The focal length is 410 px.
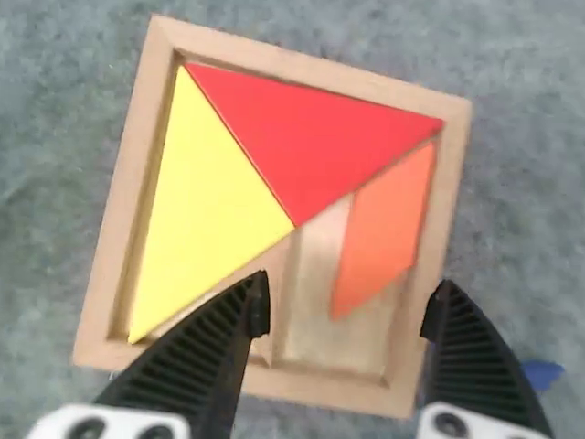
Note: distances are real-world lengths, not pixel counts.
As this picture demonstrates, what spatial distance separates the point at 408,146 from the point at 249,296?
8.4cm

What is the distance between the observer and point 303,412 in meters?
0.159

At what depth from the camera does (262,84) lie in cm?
14.9

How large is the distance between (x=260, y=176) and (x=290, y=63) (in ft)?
0.139

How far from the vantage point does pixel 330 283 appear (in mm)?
157

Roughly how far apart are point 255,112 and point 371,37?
5.5 centimetres

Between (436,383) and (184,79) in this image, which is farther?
(184,79)

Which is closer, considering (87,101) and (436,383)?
(436,383)

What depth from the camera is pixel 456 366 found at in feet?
0.292

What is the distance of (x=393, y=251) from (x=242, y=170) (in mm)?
64

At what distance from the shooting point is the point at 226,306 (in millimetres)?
107

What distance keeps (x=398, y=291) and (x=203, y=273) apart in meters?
0.074

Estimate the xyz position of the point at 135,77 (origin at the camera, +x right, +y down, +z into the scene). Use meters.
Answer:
(-0.056, -0.051, 0.154)

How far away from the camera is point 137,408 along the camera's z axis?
0.076 m

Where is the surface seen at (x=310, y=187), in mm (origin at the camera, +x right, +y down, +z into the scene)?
(8, -10, 150)

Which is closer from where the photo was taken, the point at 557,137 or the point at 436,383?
the point at 436,383

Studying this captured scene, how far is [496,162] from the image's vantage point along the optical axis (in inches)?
6.59

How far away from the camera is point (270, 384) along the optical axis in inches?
5.95

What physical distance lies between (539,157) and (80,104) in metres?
0.179

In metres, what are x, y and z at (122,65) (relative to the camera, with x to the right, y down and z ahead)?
(-0.061, -0.055, 0.154)

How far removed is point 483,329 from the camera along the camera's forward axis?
10.0 cm
